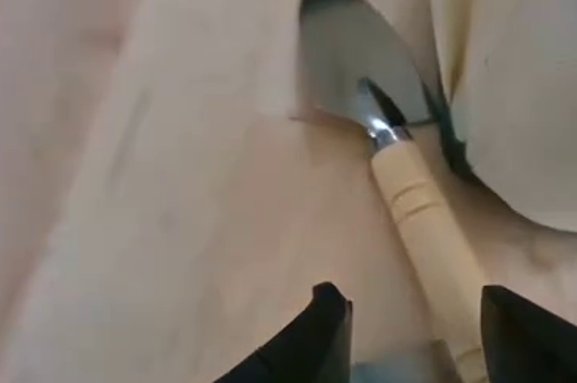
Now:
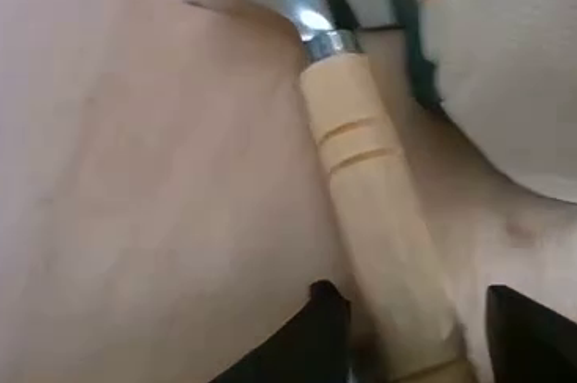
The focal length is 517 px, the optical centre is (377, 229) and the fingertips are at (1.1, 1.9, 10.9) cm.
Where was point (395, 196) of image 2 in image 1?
[446, 234]
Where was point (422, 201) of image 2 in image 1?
[466, 238]
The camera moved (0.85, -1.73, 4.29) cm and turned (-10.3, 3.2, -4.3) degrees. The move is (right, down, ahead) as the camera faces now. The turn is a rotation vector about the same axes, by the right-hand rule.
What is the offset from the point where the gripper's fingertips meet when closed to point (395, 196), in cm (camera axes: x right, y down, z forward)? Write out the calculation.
Match in image 1: (446, 234)
Lens distortion: small
Without the rotation = (446, 234) rotated by (10.3, -3.2, 4.3) degrees = (420, 145)
Parallax in y = 145 - 196 = -51 px
Pixels from centre = 145 - 229 = -84 px
Depth = (focal length * move down - pixels from centre * move ahead) / parallax = (517 * (-1.73) - (-84) * 4.29) / (-51) = (-894.41 - (-360.36)) / (-51) = -534.05 / (-51) = 10.5 cm
Right of the camera = (x - centre x) * depth / focal length = (395 - 377) * 10.5 / 517 = 0.4 cm
Down from the camera = (y - centre y) * depth / focal length = (196 - 229) * 10.5 / 517 = -0.7 cm
Offset = (right, down, depth) - fingertips = (0.4, -0.7, 10.5) - (1.1, 1.9, 10.9) = (-0.7, -2.6, -0.4) cm
If I closed now, would that point be between the fingertips? no
